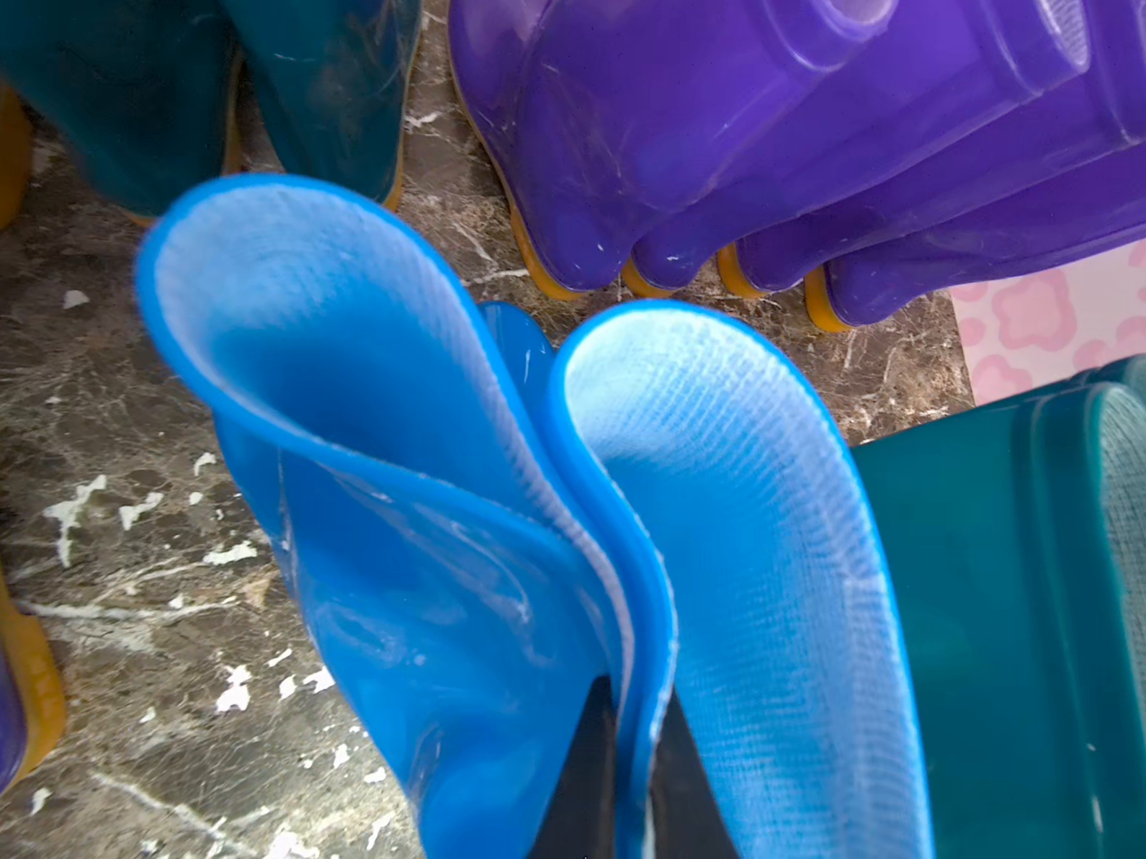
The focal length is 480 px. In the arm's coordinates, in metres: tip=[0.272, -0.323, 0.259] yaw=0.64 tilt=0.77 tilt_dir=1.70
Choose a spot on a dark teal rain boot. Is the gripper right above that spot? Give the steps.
Dark teal rain boot: pixel (120, 65)
Going straight down, the gripper lands at: (468, 576)
Error right in the image ≈ -0.155 m
Error up in the image ≈ 0.199 m
Image right, in the arm's axes = (cos(yaw), sin(yaw)) = (cos(0.64), sin(0.64)) = (0.802, 0.597)
Image up, in the arm's axes = (-sin(yaw), cos(yaw)) = (-0.597, 0.802)
Move = error right × image right + error up × image up = -0.155 × (0.802, 0.597) + 0.199 × (-0.597, 0.802) = (-0.243, 0.067) m
Target = tip + move = (0.272, -0.323) + (-0.243, 0.067) = (0.029, -0.256) m
Distance to move = √((-0.243)² + 0.067²) = 0.252 m
Lined up (within 0.02 m)? 0.252 ≥ 0.02, so no
